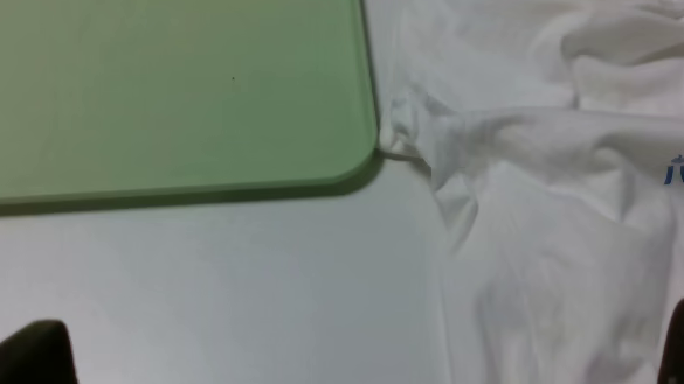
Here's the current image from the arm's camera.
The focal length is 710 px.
Input: Lateral offset, tool tip to the tray near (x=195, y=304)? Answer in inches. Answer in JSON. Positive means right.
Output: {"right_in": -3.2}
Input: Determine the axial distance between the fingertips and the tray near (x=195, y=304). Answer in inches. Answer in JSON.
Output: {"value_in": 9.2}
